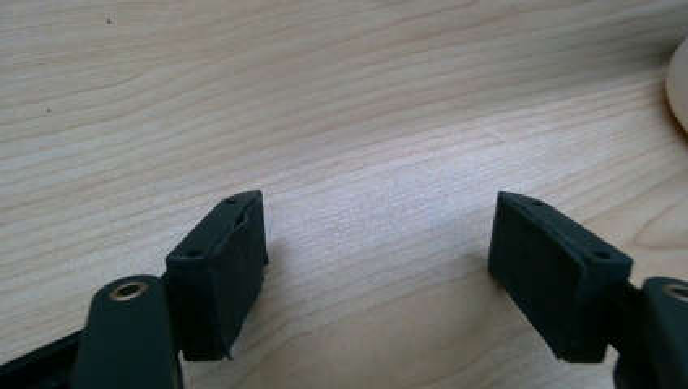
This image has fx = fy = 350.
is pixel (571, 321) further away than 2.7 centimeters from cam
Yes.
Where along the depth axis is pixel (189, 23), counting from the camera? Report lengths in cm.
Pixel (189, 23) sits about 16.3 centimeters away.
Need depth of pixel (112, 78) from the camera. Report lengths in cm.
Roughly 14.5 centimeters from the viewpoint.
